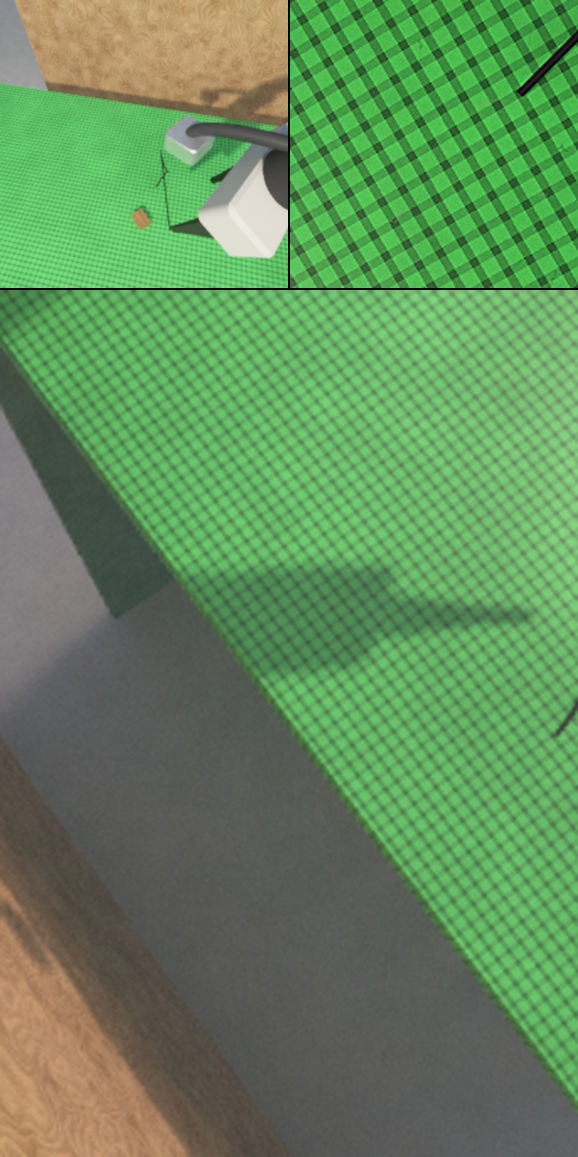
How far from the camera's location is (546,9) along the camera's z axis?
31.3 cm

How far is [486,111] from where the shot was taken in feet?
1.038

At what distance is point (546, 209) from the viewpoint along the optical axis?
0.317m

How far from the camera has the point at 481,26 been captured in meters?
0.314
